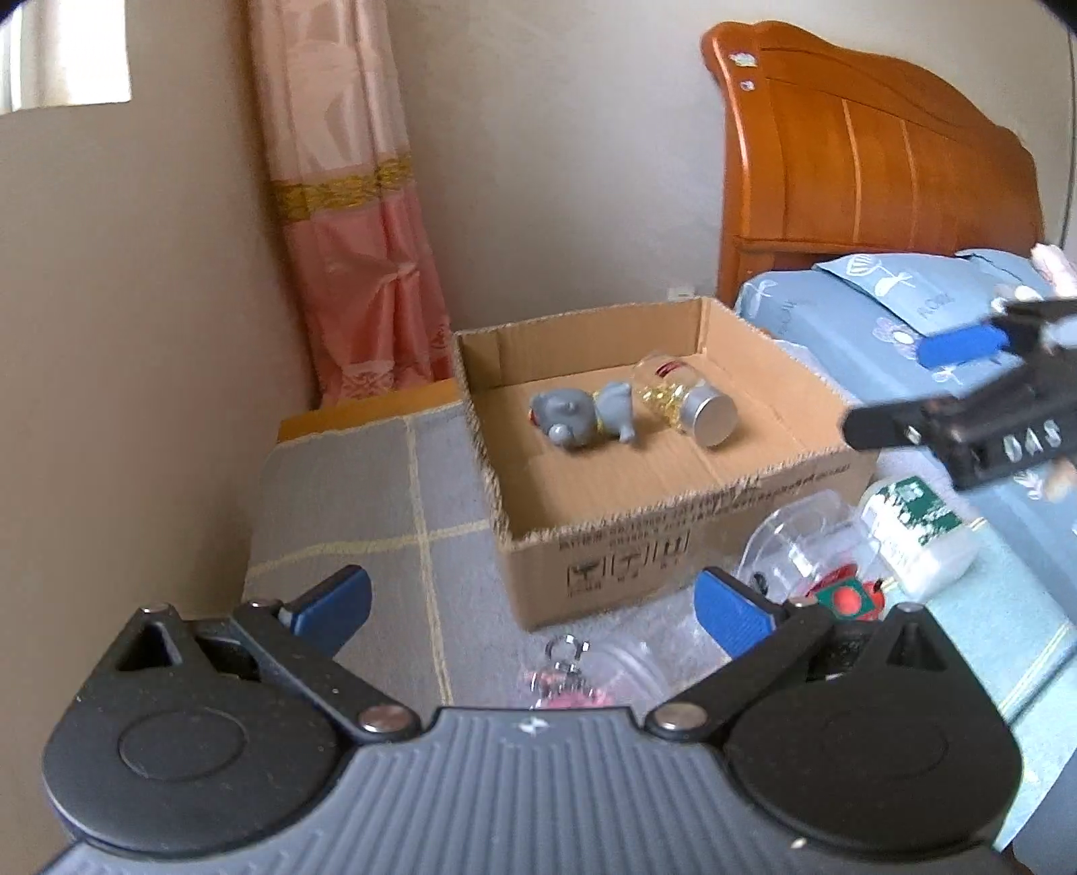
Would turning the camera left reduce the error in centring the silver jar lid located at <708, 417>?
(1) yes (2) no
(2)
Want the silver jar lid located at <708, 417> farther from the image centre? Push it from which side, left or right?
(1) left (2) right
(1)
